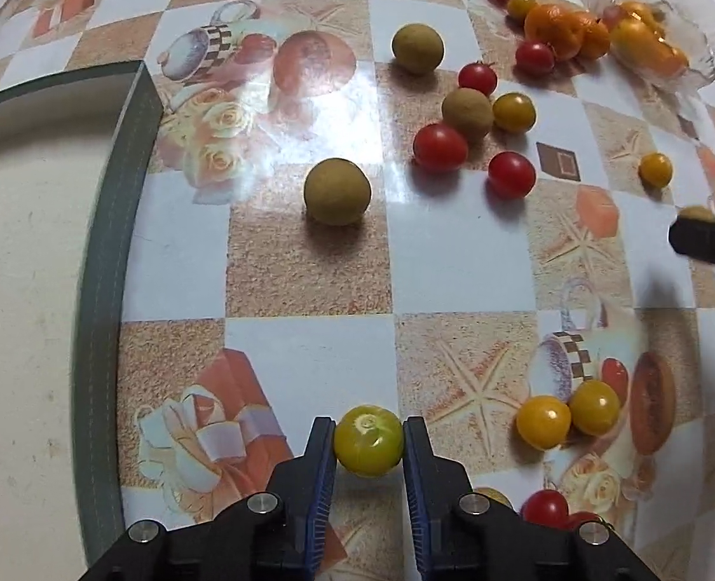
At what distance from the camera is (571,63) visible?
0.664 ft

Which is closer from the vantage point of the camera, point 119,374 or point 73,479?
point 73,479

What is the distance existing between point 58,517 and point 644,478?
279 millimetres

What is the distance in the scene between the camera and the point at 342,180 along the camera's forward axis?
137 millimetres

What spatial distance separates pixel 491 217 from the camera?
16.5cm

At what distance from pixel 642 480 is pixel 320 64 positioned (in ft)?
0.878

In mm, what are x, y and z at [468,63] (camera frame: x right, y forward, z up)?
(55, 170, 116)

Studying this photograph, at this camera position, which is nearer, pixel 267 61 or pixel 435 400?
pixel 435 400

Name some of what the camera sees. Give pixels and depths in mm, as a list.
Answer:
- yellow tomato (367, 440): 106 mm

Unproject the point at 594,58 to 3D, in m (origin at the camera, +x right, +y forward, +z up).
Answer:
(0.158, 0.198, 0.165)

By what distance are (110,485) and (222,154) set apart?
0.467 ft

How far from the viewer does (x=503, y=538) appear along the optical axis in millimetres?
61

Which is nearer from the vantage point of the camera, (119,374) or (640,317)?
(119,374)

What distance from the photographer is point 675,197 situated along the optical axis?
18.8cm

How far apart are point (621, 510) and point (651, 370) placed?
73 millimetres

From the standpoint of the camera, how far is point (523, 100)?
6.37 inches

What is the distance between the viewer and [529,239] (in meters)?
0.164

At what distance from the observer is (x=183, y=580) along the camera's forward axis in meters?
0.059
